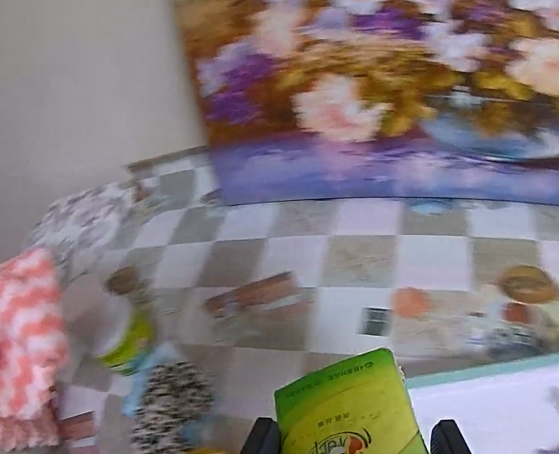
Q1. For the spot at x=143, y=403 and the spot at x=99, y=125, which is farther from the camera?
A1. the spot at x=99, y=125

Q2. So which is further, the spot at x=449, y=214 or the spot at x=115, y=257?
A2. the spot at x=115, y=257

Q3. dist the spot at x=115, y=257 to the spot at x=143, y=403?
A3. around 26.2 centimeters

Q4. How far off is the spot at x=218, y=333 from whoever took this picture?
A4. around 33.9 centimeters

